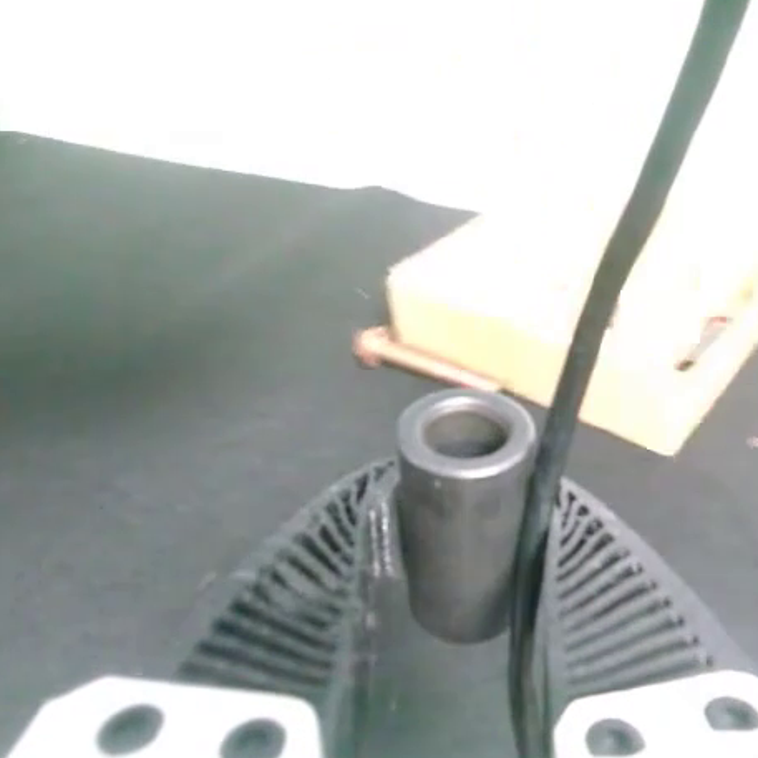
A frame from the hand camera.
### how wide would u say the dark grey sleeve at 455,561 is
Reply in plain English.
Edge to edge, the dark grey sleeve at 455,561 spans 0.02 metres.

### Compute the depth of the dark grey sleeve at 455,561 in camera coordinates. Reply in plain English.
The dark grey sleeve at 455,561 lies at roughly 0.11 metres from the camera.

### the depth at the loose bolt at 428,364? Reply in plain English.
Along the camera's viewing axis, the loose bolt at 428,364 is 0.36 metres out.

